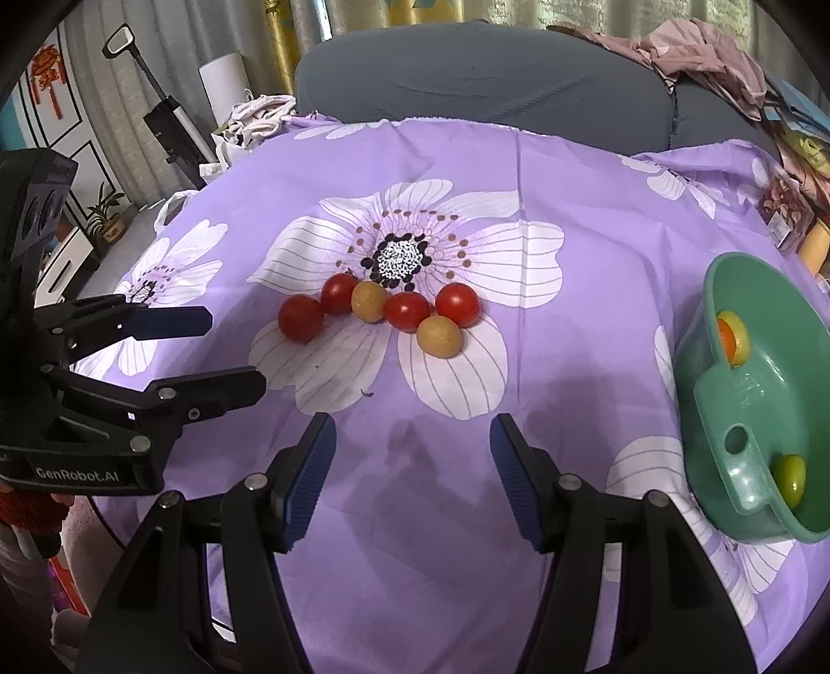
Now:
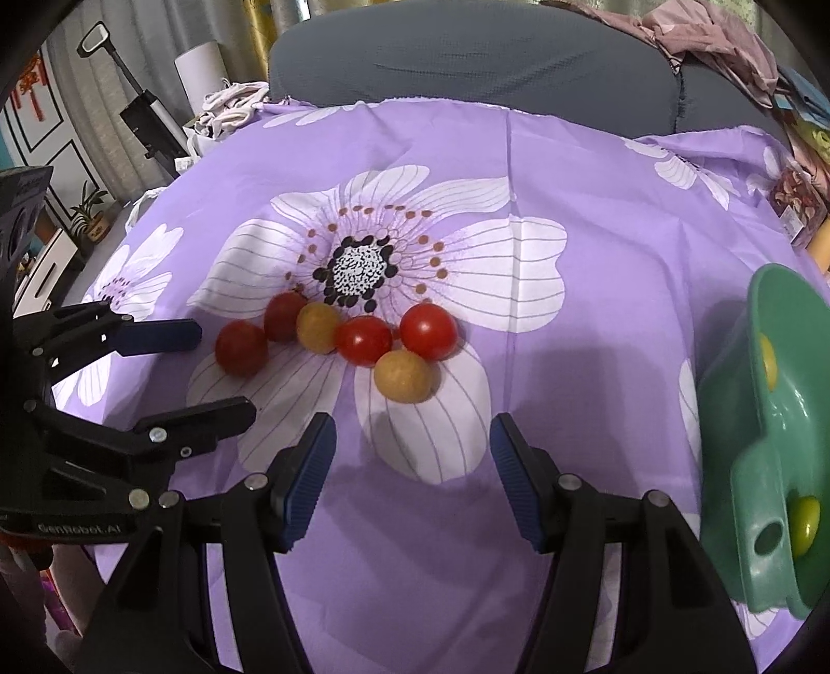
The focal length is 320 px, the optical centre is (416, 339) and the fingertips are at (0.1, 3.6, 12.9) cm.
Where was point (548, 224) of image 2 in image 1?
[549, 226]
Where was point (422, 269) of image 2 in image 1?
[450, 260]
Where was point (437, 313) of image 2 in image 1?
[465, 290]
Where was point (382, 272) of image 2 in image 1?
[418, 262]
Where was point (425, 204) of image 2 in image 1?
[452, 209]
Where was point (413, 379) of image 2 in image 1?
[449, 336]
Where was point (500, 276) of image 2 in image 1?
[512, 265]
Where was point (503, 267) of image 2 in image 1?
[514, 259]
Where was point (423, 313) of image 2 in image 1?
[454, 289]
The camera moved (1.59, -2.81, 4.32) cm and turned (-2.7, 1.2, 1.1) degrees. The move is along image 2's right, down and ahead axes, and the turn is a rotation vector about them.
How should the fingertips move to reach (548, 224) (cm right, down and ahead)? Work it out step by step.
Same point in image 1: (549, 226)
Lens distortion: too large to triangulate
Depth by eye ≈ 16.8 cm
Right of the camera ≈ 7.7 cm
Down from the camera ≈ -6.8 cm
Offset = (right, down, depth) - fingertips = (7.7, -6.8, 16.8) - (0.1, 3.6, 12.9) = (7.6, -10.4, 3.9) cm
If I closed now, would that point be between the fingertips? no
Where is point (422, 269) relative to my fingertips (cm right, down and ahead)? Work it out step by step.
Same point in image 1: (450, 260)
Lens distortion: small
Corrected for the turn = (450, 260) rotated by (2.7, -1.2, -1.1) degrees = (442, 243)
Disparity in y = 243 - 269 = -26 px
Pixels from centre = 243 - 339 = -96 px
Depth = (focal length * move down - pixels from centre * move ahead) / disparity = (320 * (-2.81) - (-96) * 4.32) / (-26) = (-899.2 - (-414.72)) / (-26) = -484.48 / (-26) = 18.6 cm
Right of the camera = (x - centre x) * depth / focal length = (422 - 416) * 18.6 / 320 = 0.3 cm
Down from the camera = (y - centre y) * depth / focal length = (269 - 339) * 18.6 / 320 = -4.1 cm
Offset = (right, down, depth) - fingertips = (0.3, -4.1, 18.6) - (0.1, 3.6, 12.9) = (0.2, -7.7, 5.7) cm
If I closed now, would that point be between the fingertips? no
